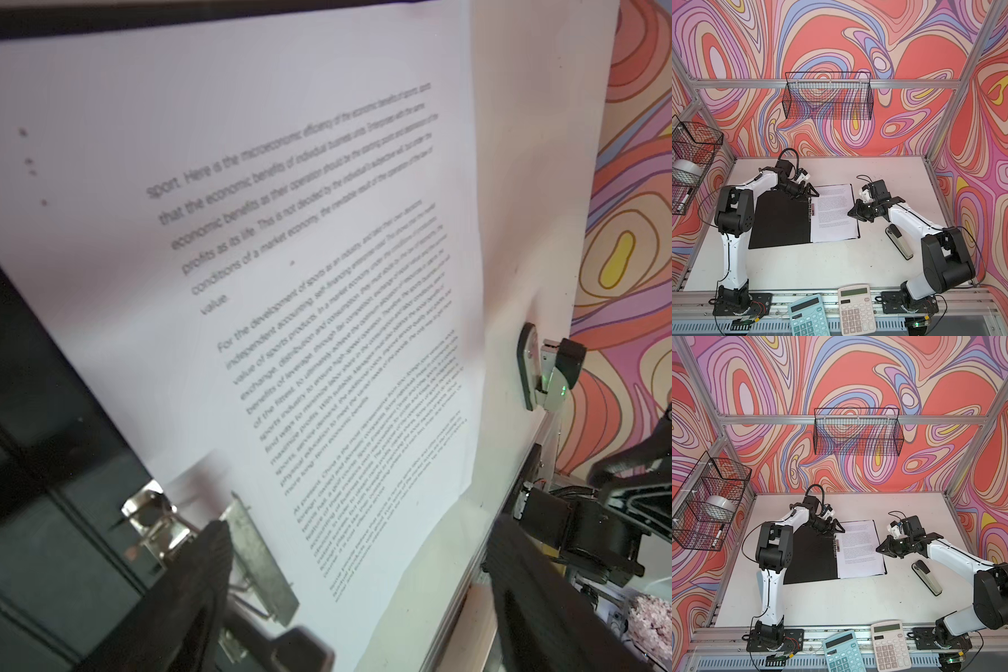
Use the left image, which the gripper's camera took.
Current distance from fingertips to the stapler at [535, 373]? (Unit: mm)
424 mm

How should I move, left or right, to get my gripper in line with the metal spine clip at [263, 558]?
Left

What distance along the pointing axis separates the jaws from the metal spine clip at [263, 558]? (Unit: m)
0.037 m

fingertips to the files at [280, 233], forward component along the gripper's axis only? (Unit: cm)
6.6 cm

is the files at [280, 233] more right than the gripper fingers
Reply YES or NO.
NO

